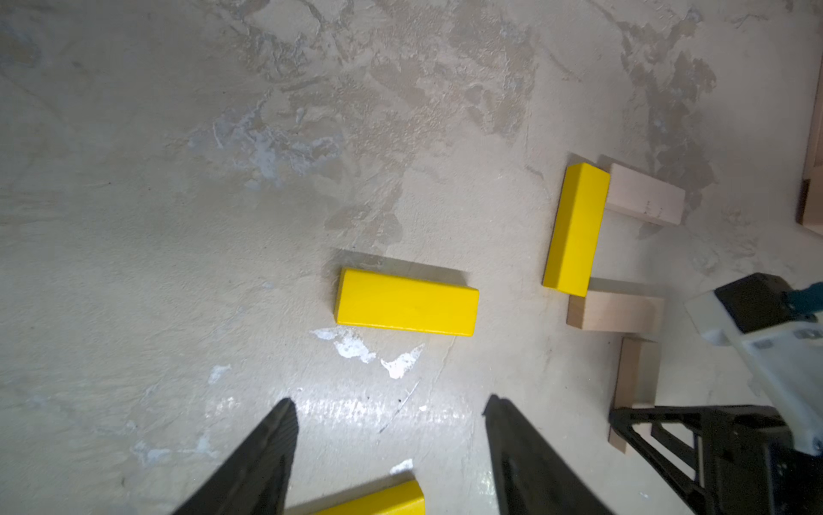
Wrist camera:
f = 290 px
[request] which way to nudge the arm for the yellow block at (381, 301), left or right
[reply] left
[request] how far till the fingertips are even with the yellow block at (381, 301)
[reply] ~3.1 in
